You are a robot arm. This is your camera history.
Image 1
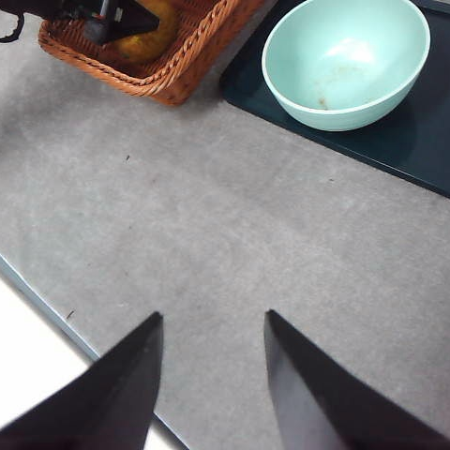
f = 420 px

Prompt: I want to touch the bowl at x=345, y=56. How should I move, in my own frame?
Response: 11.7 cm right, 7.4 cm up and 29.8 cm forward, gripper frame.

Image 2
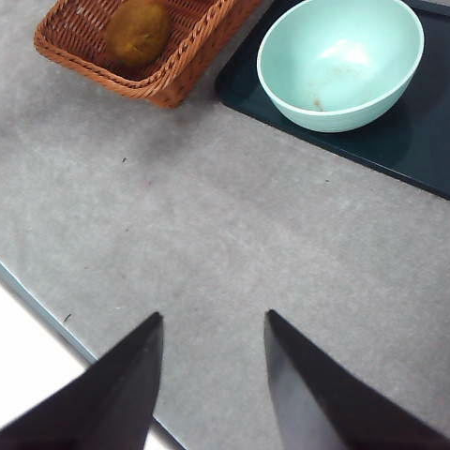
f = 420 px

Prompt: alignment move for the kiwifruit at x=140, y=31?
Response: Needs 6.9 cm left and 9.7 cm up to point at the kiwifruit at x=140, y=31.

